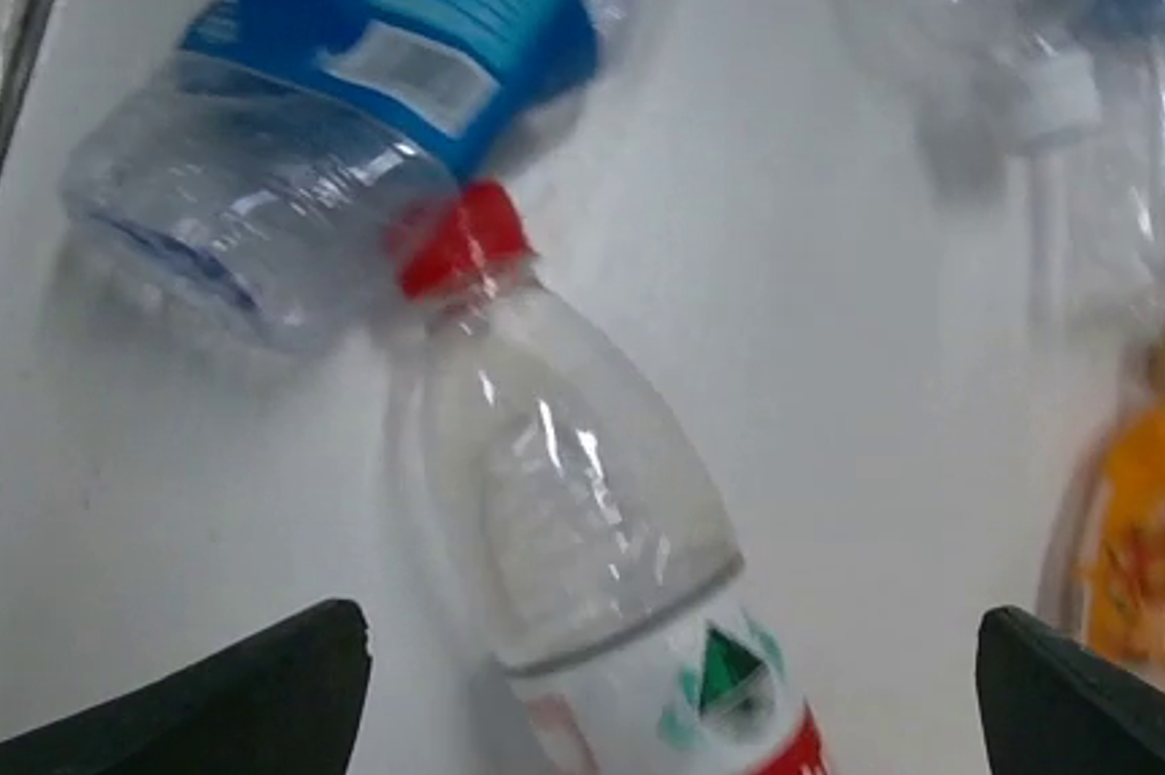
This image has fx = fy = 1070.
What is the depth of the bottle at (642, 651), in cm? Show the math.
Actual size ≈ 5.3 cm
Opposite edges: (527, 709), (742, 602)
Size in the image = sqrt((742 - 527)^2 + (709 - 602)^2) = 240 px
Distance from the camera = focal length * actual size / size in the image = 1070 * 5.3 / 240 = 23.6 cm
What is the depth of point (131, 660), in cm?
24.0
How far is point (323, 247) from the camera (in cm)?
21.1
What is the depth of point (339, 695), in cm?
13.9
